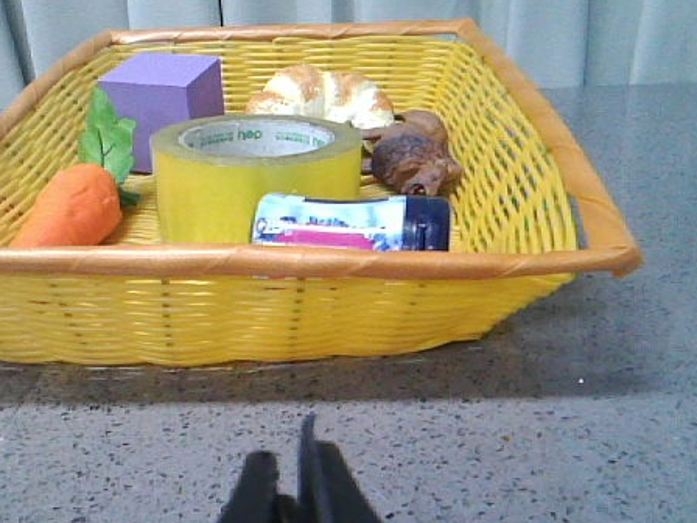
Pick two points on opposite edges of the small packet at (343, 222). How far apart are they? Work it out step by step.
True span ≈ 7.7 cm
Opposite edges: (254, 220), (450, 225)
Span in pixels = sqrt((450 - 254)^2 + (225 - 220)^2) = 196 px
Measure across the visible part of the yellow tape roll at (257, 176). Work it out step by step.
True span ≈ 10.2 cm
Opposite edges: (154, 177), (360, 177)
Span in pixels = 360 - 154 = 206 px
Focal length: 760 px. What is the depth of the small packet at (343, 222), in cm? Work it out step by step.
Distance from the camera = focal length * true span / span in pixels = 760 * 7.7 / 196 = 29.9 cm
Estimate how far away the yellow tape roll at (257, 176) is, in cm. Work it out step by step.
Distance from the camera = focal length * true span / span in pixels = 760 * 10.2 / 206 = 37.6 cm
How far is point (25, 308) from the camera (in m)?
0.271
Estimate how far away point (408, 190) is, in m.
0.434
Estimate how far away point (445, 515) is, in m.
0.227
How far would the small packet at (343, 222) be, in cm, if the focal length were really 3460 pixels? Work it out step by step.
Distance from the camera = focal length * true span / span in pixels = 3460 * 7.7 / 196 = 135.9 cm
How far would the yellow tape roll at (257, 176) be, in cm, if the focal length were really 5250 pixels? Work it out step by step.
Distance from the camera = focal length * true span / span in pixels = 5250 * 10.2 / 206 = 260.0 cm
